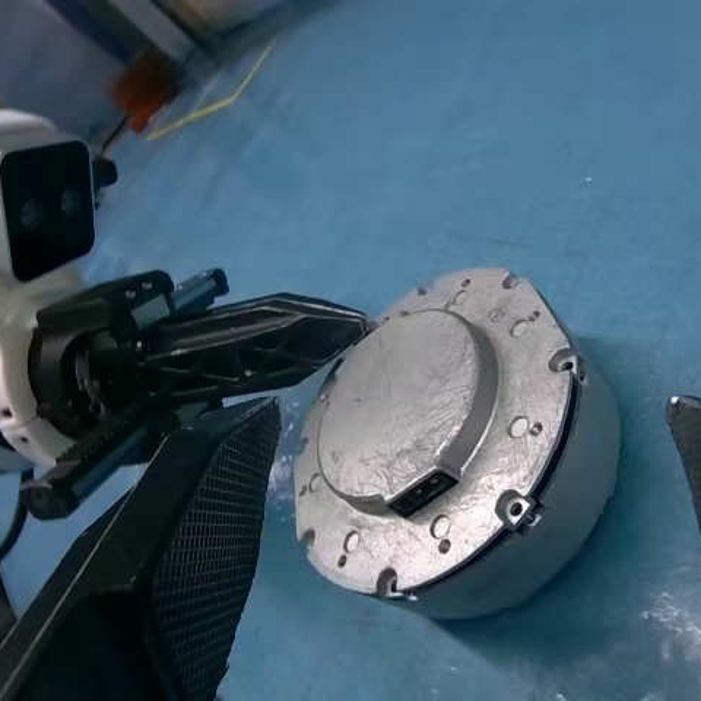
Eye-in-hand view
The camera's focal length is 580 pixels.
Query: If this photo were rotated 90 degrees counterclockwise, would the lid end up below or above the motor housing?
Result: below
Query: Shove the lid away from the motor housing: does it go left or right in this picture?
Result: left
